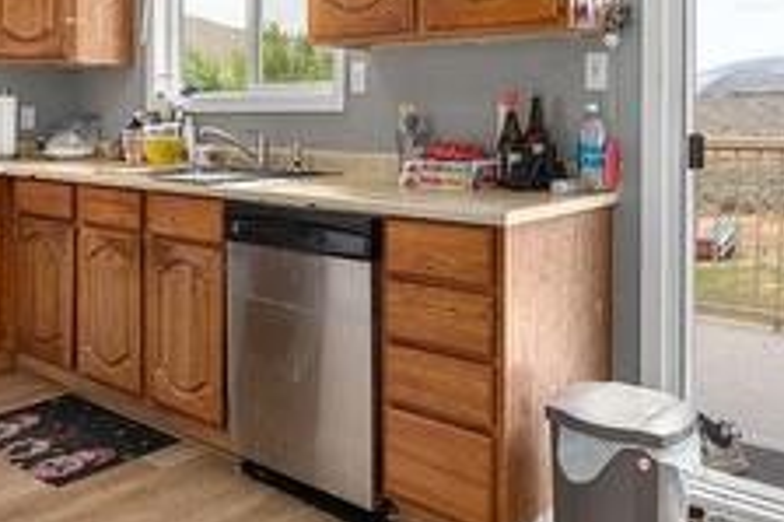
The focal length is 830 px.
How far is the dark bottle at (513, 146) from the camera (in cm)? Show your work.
Endpoints: (514, 105), (508, 187)
Real span ≈ 25.8 cm
Span in the image = √((514 − 508)² + (187 − 105)²) = 82 px
Distance = focal length × real span ÷ span in the image = 830 × 25.8 ÷ 82 = 261.1 cm
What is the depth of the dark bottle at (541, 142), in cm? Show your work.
Endpoints: (532, 95), (546, 189)
Real span ≈ 29.4 cm
Span in the image = √((546 − 532)² + (189 − 95)²) = 95 px
Distance = focal length × real span ÷ span in the image = 830 × 29.4 ÷ 95 = 256.9 cm
